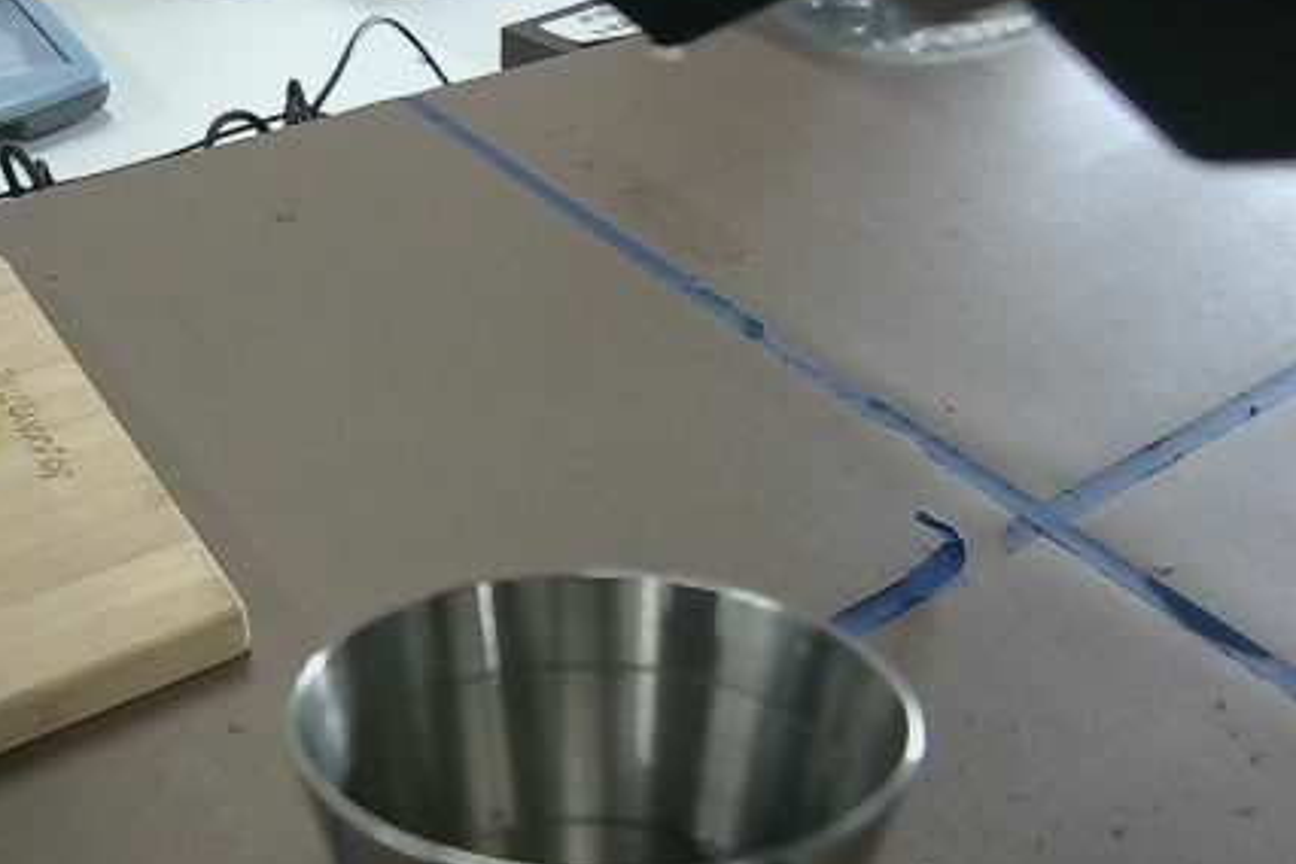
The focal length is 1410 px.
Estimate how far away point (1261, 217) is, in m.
0.622
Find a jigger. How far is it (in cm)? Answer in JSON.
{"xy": [603, 795], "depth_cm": 15.0}
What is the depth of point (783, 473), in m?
0.474
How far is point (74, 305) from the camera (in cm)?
56.2
